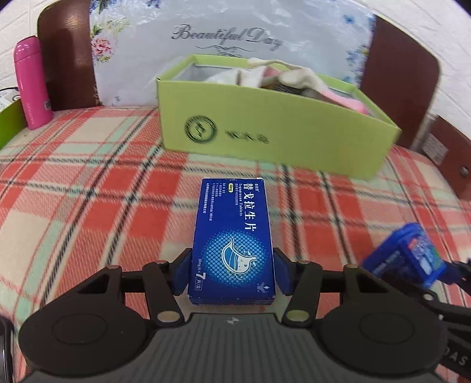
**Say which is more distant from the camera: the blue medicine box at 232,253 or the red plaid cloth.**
The red plaid cloth.

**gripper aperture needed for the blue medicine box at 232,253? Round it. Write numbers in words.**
Five centimetres.

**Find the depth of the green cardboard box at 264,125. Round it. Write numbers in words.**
Twenty-two centimetres.

